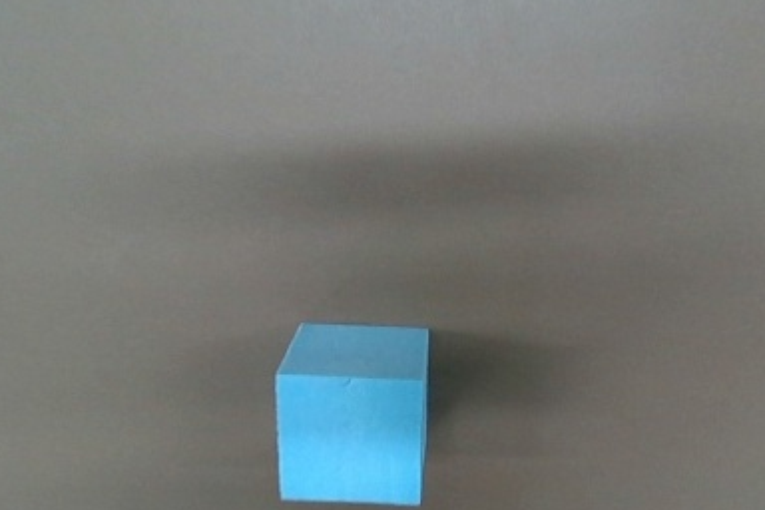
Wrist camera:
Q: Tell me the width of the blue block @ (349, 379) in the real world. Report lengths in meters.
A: The true width of the blue block @ (349, 379) is 0.059 m.
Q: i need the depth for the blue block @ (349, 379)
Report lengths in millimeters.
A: The blue block @ (349, 379) sits 308 mm from the camera.
